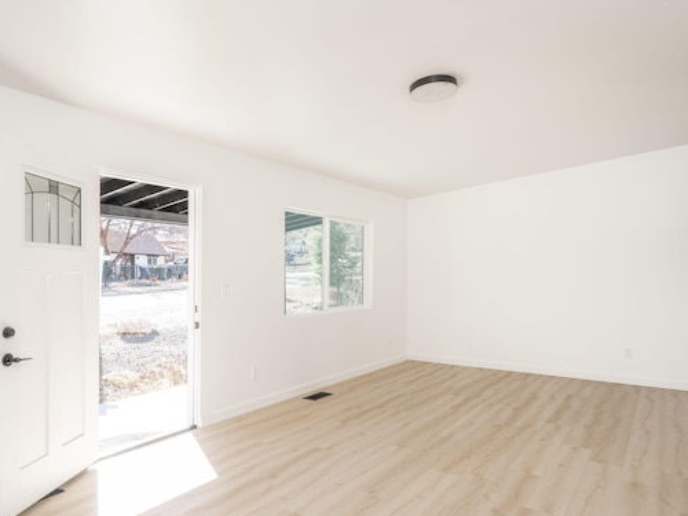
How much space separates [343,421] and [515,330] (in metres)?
2.98

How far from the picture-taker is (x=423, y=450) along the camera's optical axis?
9.93 feet

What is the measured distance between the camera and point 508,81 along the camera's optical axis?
269cm

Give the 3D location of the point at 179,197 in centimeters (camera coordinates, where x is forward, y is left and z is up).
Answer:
(515, 205, 75)

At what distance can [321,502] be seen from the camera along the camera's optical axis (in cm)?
234

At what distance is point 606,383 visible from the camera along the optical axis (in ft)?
15.4

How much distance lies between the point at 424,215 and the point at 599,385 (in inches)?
129

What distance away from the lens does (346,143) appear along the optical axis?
153 inches

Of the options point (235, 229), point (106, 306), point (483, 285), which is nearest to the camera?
point (235, 229)

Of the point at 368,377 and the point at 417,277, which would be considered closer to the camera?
the point at 368,377

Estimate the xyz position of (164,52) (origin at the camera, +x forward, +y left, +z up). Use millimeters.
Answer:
(2323, 997, 1142)

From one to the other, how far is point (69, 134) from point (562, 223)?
5.24 m

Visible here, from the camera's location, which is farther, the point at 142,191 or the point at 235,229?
the point at 142,191

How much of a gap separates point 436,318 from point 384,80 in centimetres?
423

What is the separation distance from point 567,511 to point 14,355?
3224 millimetres

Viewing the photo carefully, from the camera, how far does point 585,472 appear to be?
262cm

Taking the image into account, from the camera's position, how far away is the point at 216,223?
150 inches

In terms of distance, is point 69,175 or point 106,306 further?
point 106,306

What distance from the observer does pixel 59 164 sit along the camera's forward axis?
2.67 metres

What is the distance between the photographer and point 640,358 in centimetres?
455

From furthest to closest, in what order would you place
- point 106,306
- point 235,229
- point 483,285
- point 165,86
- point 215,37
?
point 483,285 → point 106,306 → point 235,229 → point 165,86 → point 215,37

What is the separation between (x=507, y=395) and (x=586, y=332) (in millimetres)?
1446

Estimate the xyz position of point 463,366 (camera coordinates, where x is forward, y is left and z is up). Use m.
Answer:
(5.78, -1.74, -1.58)
